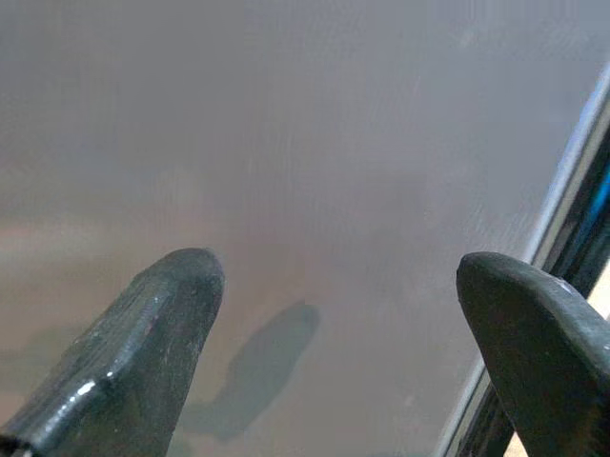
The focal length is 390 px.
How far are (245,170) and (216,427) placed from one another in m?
0.13

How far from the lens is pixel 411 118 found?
15.2cm

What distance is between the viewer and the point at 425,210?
15.7 centimetres

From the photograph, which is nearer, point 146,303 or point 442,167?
point 146,303

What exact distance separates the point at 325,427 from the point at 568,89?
0.571 feet

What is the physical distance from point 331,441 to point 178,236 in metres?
0.12

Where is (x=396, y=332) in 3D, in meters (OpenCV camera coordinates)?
(0.039, 0.045, 0.168)

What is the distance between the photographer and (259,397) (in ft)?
0.62

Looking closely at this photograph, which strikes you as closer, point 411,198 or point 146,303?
point 146,303

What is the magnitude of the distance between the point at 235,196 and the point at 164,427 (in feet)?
0.38

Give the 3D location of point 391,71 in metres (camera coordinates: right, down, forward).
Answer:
(0.033, -0.062, 0.151)

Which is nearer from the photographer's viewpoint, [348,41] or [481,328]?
[481,328]

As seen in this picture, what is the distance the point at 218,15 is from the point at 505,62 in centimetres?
11.7

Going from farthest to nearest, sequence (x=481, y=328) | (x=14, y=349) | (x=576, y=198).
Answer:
(x=14, y=349)
(x=576, y=198)
(x=481, y=328)

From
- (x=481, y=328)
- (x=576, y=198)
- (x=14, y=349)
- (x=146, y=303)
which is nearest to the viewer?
(x=146, y=303)

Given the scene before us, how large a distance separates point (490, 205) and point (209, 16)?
0.14 metres

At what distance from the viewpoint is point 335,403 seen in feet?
0.59

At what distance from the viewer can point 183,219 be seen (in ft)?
0.60

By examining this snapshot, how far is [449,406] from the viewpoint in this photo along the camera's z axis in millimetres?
168

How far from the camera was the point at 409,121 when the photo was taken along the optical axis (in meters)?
0.15

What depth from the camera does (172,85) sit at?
17.4 centimetres

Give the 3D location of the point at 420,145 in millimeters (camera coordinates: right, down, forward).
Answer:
(45, -33, 153)

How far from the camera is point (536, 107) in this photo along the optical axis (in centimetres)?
14.3
